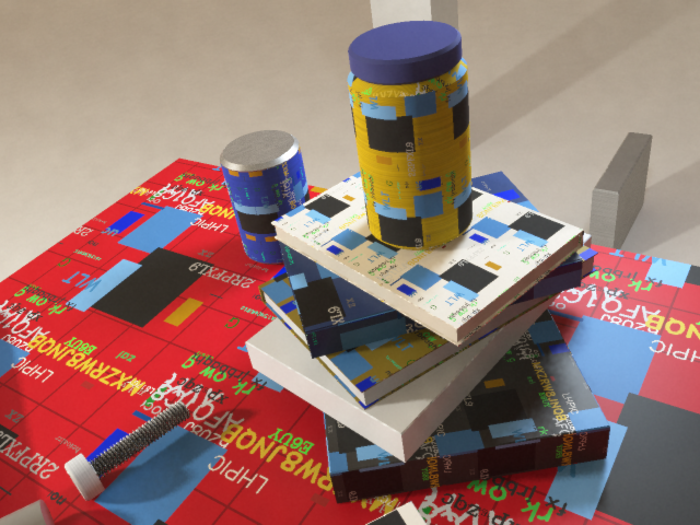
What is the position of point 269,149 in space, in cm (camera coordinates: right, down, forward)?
(-7.2, -10.2, 62.2)

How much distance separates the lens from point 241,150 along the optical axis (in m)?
0.63

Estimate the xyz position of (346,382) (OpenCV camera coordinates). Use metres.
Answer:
(-0.002, 0.077, 0.444)

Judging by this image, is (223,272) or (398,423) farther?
(223,272)

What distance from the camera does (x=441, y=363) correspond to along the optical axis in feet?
1.48

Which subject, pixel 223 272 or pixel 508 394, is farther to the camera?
pixel 223 272

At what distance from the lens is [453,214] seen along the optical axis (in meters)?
0.45

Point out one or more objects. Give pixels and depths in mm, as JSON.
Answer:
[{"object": "bolt", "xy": [123, 451], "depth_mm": 483}, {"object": "jar", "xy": [412, 132], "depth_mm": 407}, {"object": "book", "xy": [439, 275], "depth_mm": 441}, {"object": "can", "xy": [264, 187], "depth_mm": 612}]

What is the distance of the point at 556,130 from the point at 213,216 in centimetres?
170.3

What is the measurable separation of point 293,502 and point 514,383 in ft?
0.54

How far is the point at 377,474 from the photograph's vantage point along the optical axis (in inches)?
17.10

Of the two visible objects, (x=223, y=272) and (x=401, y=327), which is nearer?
(x=401, y=327)

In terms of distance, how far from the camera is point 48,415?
547 mm

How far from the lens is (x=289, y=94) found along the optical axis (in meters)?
2.75

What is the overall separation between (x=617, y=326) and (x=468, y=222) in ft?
0.55

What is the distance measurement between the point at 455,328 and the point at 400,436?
0.240 ft

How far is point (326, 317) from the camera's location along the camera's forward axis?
0.44 metres

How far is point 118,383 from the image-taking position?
56.5cm
